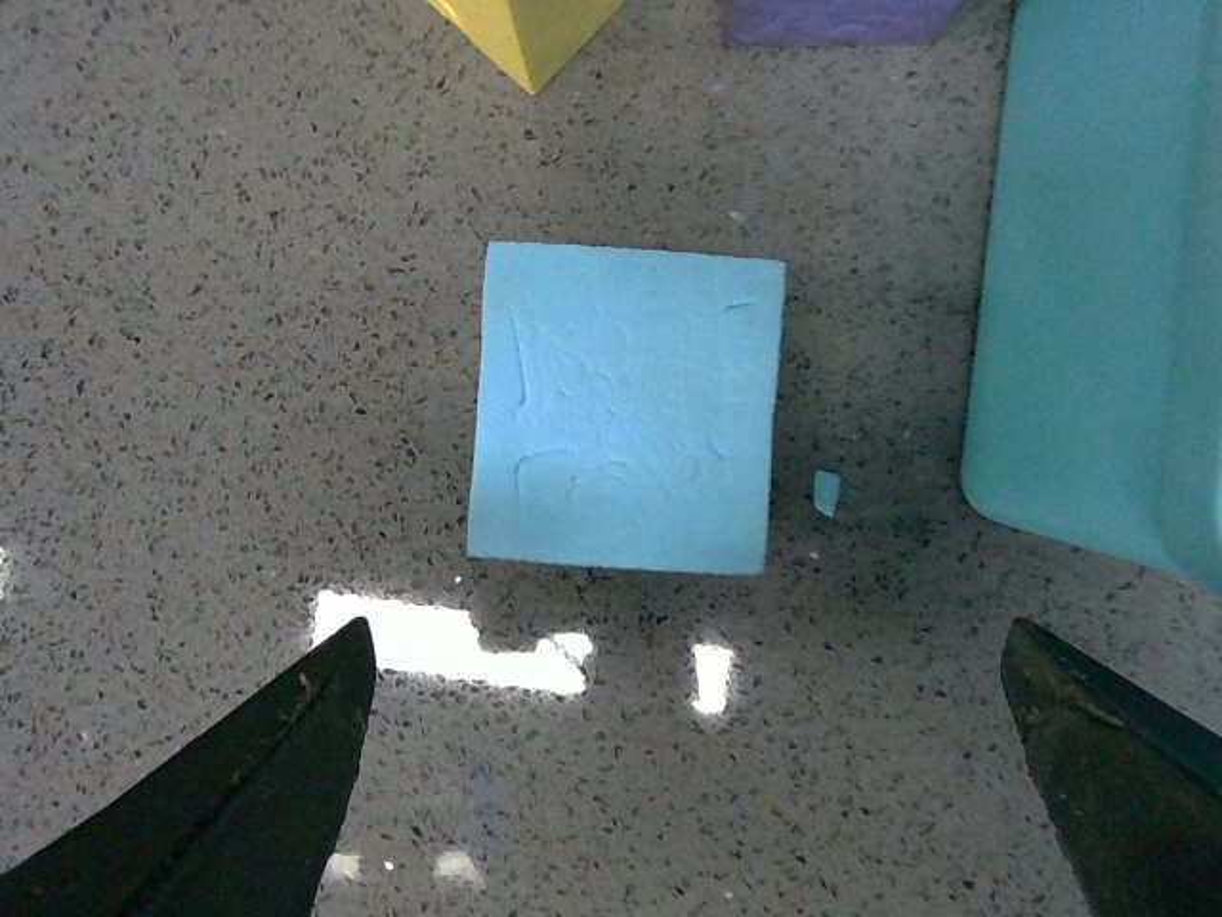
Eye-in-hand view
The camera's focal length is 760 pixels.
If the purple block at (745, 29) slid into the yellow block at (527, 37), which way would the yellow block at (527, 37) get knocked from the camera's view, left or right? left
If a banner gradually covered the image from the bottom up, which of the yellow block at (527, 37) or the smooth blue block at (631, 362) would be hidden first? the smooth blue block
